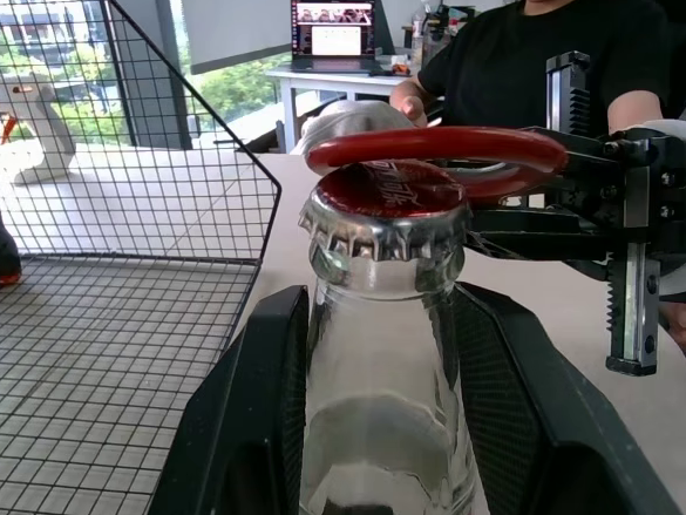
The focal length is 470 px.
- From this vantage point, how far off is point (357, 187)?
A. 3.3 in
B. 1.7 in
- A
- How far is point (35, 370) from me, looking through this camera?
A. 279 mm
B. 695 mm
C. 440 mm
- A
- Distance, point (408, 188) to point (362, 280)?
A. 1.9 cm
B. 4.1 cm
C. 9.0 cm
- A
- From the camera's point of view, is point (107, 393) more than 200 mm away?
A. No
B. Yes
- B
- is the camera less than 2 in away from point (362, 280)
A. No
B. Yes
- A
